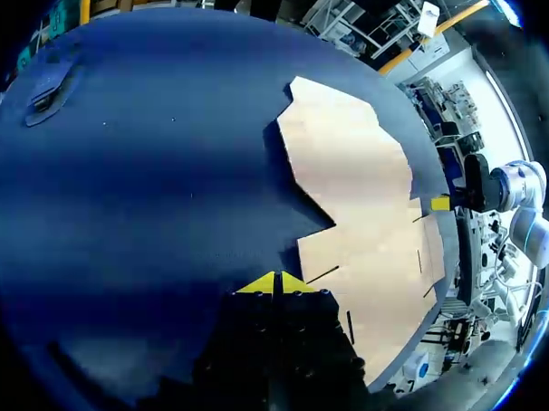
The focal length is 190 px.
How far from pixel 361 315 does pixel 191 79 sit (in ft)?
0.94

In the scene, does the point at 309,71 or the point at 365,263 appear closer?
the point at 365,263

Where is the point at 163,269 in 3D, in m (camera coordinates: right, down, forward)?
(-0.069, 0.040, 0.100)

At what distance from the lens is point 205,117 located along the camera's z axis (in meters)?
0.14

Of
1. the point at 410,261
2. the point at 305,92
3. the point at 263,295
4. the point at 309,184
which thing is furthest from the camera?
the point at 410,261

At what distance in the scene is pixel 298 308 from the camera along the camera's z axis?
76mm

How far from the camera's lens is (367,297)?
16.5 centimetres

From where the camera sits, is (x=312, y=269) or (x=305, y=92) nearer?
(x=312, y=269)

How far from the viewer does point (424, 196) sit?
30.6 cm

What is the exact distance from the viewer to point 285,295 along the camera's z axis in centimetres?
8.4

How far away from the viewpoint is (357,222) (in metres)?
0.18

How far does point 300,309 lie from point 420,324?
34.1cm

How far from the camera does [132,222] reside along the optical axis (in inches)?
3.83

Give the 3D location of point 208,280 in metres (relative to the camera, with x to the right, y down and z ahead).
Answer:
(-0.042, 0.048, 0.111)

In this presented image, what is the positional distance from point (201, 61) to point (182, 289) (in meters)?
0.21

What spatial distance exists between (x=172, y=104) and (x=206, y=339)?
179mm

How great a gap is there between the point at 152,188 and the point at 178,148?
35 millimetres

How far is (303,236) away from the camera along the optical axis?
0.493ft

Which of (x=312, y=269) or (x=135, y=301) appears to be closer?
(x=135, y=301)

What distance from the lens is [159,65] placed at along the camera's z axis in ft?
0.42

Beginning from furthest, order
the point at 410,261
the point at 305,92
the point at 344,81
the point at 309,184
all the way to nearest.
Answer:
the point at 344,81 > the point at 410,261 > the point at 305,92 > the point at 309,184

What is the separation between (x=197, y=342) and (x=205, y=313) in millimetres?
23

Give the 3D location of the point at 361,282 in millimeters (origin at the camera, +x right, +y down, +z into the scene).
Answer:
(87, 78, 166)
